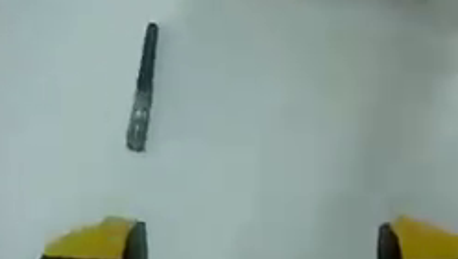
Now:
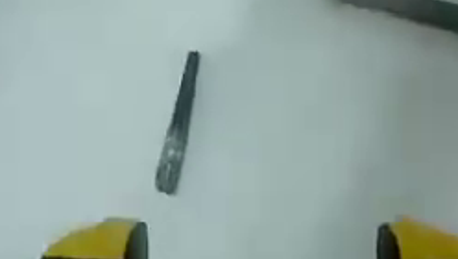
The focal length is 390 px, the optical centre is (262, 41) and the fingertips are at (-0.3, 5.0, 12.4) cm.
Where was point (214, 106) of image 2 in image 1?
[171, 70]
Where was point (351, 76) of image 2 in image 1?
[283, 32]
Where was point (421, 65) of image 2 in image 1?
[345, 17]
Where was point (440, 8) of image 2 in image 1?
out of view
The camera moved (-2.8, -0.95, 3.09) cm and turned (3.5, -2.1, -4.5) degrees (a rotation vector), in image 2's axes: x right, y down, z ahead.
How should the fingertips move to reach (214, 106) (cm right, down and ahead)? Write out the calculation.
Same point in image 1: (171, 70)
Lens distortion: small
With the camera's turn undone = (171, 70) rotated by (-3.5, 2.1, 4.5) degrees = (183, 87)
Shift in x = 183 − 214 = -31 px
Pixels from centre = 183 − 262 = -79 px
Depth = (focal length × move right − pixels from centre × move ahead) ÷ shift = (390 × (-2.8) − (-79) × 3.09) ÷ (-31) = (-1092 − (-244.11)) ÷ (-31) = -847.89 ÷ (-31) = 27.4 cm
Right of the camera = (x − centre x) × depth ÷ focal length = (214 − 262) × 27.4 ÷ 390 = -3.4 cm
Down from the camera = (y − centre y) × depth ÷ focal length = (106 − 41) × 27.4 ÷ 390 = 4.6 cm
Offset = (right, down, depth) − fingertips = (-3.4, 4.6, 27.4) − (-0.3, 5.0, 12.4) = (-3.1, -0.4, 15.0) cm
Would closing now pinch that exact spot? no
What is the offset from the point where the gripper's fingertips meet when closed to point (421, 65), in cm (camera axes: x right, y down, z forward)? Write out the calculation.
Same point in image 1: (345, 17)
Lens distortion: too large to triangulate
Estimated depth ≈ 21.6 cm
Right of the camera ≈ 9.4 cm
Down from the camera ≈ 1.4 cm
Offset = (right, down, depth) − fingertips = (9.4, 1.4, 21.6) − (-0.3, 5.0, 12.4) = (9.7, -3.6, 9.2) cm
Would closing now pinch that exact spot? no
